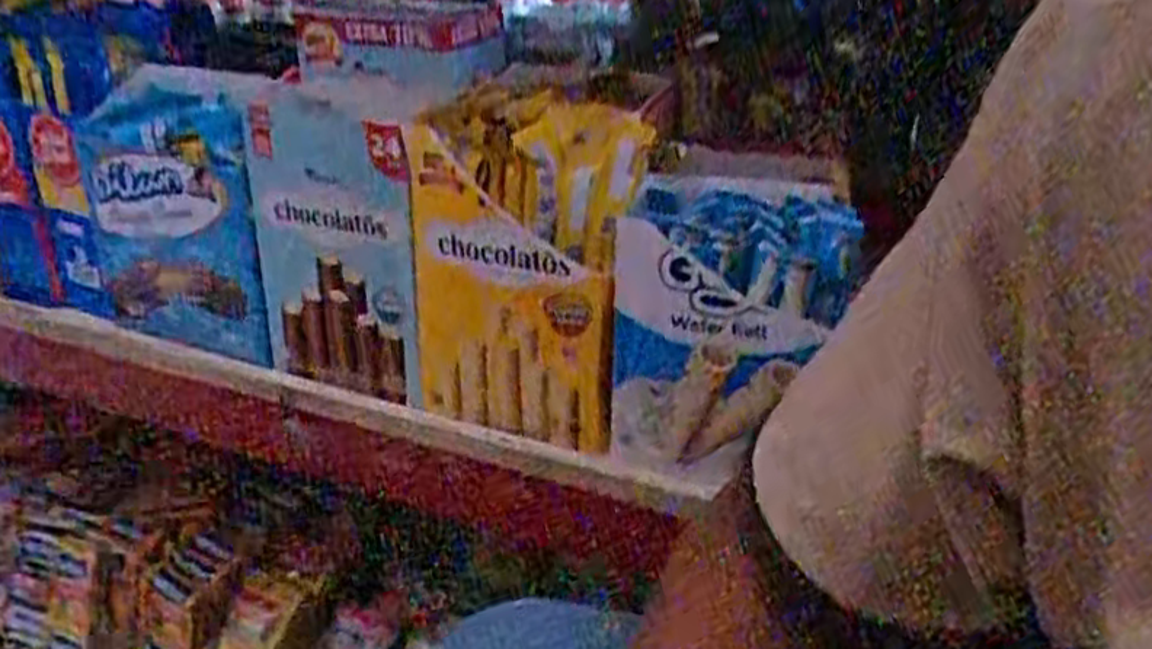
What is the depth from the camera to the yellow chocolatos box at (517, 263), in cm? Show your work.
Edge pixels: (603, 73), (545, 442)
Real span across the line of sight: about 20.6 cm
Apparent span = sqrt((603 - 545)^2 + (442 - 73)^2) = 374 px
Focal length: about 1000 px
Distance = focal length * real span / apparent span = 1000 * 20.6 / 374 = 55.1 cm
